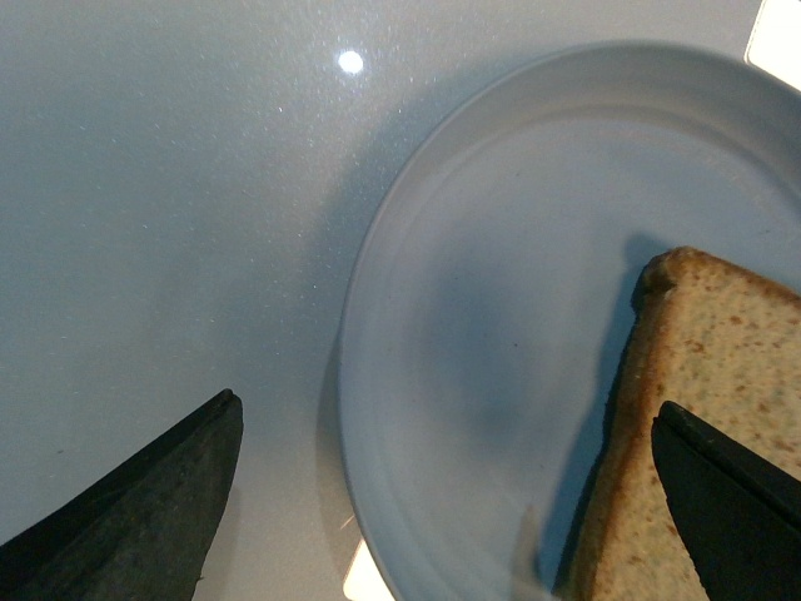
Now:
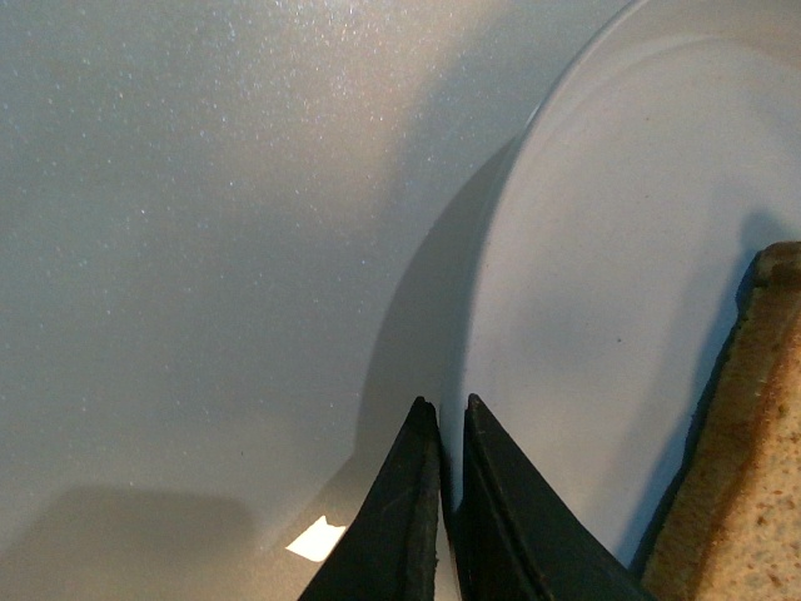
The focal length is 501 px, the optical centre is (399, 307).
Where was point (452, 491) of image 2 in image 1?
on the gripper
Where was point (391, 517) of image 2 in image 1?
on the gripper
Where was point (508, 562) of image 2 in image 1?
on the gripper
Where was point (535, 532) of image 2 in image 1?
on the gripper
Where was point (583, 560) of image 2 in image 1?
on the gripper
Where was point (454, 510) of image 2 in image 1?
on the gripper
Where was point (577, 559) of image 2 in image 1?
on the gripper
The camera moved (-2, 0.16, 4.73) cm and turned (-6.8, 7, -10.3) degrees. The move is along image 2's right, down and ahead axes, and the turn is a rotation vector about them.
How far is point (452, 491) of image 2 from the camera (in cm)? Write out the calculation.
Same point in image 1: it moves with the camera, so can't triangulate
Depth ≈ 8.3 cm
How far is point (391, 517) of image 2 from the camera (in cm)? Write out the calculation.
Same point in image 1: it moves with the camera, so can't triangulate
Depth ≈ 6.8 cm
